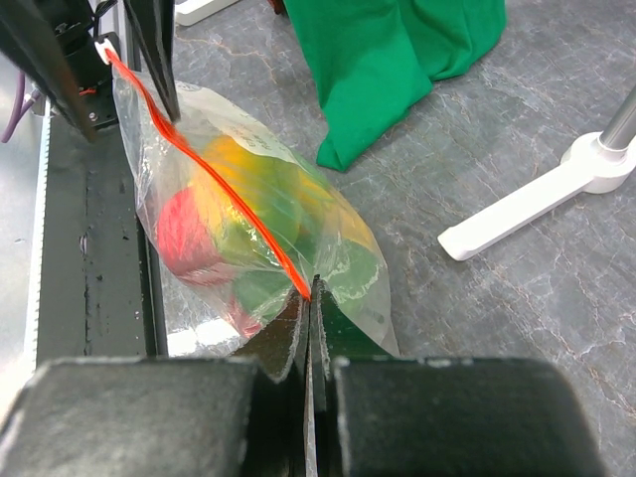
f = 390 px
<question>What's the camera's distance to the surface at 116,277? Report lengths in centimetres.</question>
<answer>41.5</answer>
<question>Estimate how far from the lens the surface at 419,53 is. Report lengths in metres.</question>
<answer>0.455</answer>
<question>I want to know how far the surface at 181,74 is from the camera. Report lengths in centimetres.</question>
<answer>55.2</answer>
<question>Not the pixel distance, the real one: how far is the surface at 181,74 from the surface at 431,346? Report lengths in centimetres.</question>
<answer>49.1</answer>
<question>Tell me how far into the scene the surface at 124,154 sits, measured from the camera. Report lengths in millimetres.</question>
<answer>495</answer>
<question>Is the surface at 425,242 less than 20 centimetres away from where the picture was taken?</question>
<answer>nope</answer>
